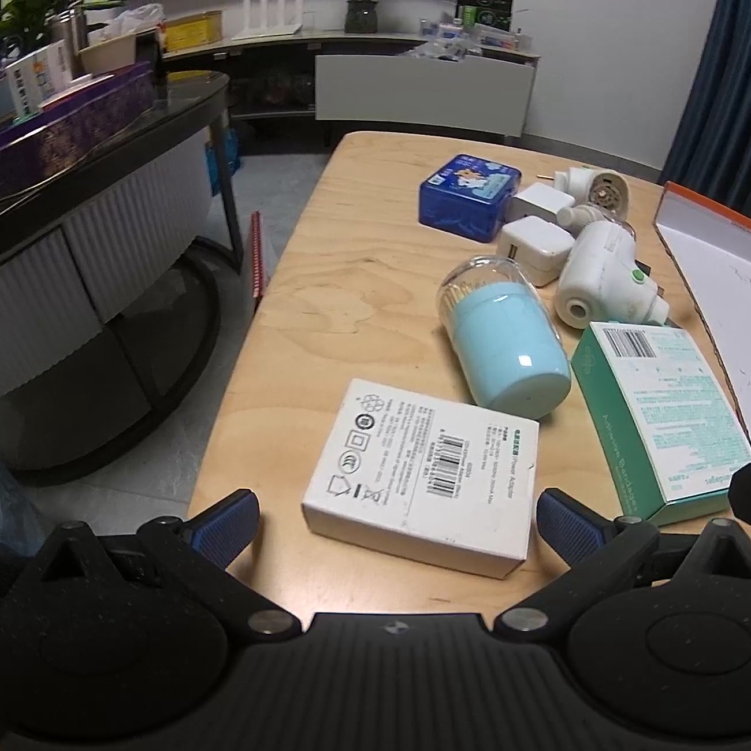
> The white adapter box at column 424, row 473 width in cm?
7.5
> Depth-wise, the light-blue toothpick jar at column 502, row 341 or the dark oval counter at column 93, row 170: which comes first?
light-blue toothpick jar
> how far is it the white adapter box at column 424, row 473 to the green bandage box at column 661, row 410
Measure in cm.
10.9
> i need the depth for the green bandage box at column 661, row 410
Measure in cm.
16.4
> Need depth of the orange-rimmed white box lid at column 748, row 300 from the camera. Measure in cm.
28.9
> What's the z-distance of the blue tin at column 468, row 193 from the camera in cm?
27.0
